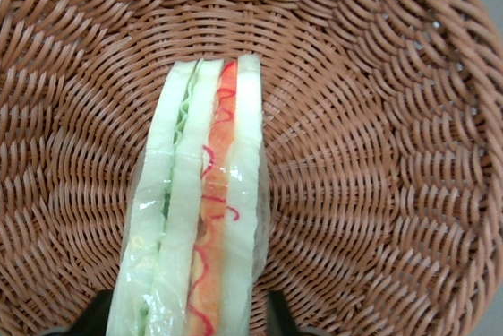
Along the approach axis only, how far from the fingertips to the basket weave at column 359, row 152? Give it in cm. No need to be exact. Approx. 5 centimeters.
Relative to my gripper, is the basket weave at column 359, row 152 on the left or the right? Right.
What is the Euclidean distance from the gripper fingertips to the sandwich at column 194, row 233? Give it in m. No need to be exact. Approx. 0.05 meters.
